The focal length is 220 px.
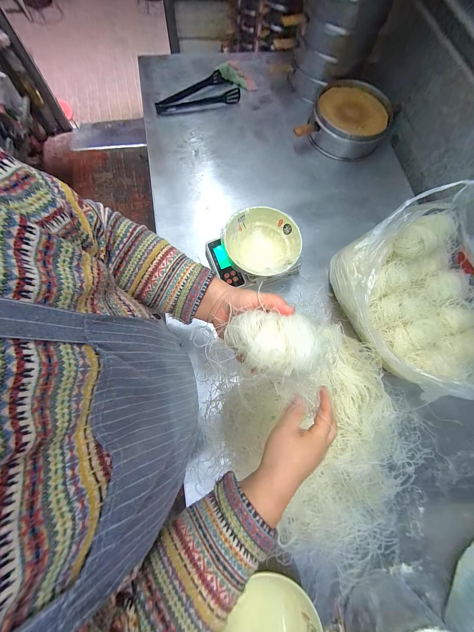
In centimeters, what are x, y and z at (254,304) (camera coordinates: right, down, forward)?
(2.1, -1.4, 26.9)

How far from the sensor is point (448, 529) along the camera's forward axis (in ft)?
1.481

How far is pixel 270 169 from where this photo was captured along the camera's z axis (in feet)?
2.152

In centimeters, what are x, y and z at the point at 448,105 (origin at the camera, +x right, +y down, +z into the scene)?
(56.1, -55.8, 57.8)

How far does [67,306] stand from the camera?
0.543 ft

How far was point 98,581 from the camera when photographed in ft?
0.477

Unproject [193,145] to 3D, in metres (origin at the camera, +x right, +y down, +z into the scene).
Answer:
(-0.137, -0.533, 0.681)

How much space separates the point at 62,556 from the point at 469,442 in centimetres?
74.3

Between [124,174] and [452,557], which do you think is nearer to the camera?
[452,557]

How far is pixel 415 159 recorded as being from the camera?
2.217 feet

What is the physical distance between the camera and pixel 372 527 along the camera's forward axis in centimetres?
44.2

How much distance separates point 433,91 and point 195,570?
1.093 m

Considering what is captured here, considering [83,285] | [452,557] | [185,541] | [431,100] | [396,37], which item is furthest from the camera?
[396,37]

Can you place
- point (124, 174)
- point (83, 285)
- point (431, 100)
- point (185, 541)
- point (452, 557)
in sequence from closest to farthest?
1. point (83, 285)
2. point (185, 541)
3. point (452, 557)
4. point (431, 100)
5. point (124, 174)

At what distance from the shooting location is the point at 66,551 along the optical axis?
0.123 metres

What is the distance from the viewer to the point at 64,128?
1555mm

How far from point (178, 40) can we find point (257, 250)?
64.69 inches

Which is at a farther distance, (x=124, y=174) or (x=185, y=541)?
(x=124, y=174)

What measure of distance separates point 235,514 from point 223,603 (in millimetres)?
62

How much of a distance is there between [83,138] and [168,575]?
2339 millimetres

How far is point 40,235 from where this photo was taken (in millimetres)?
157

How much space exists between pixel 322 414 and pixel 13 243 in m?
0.342
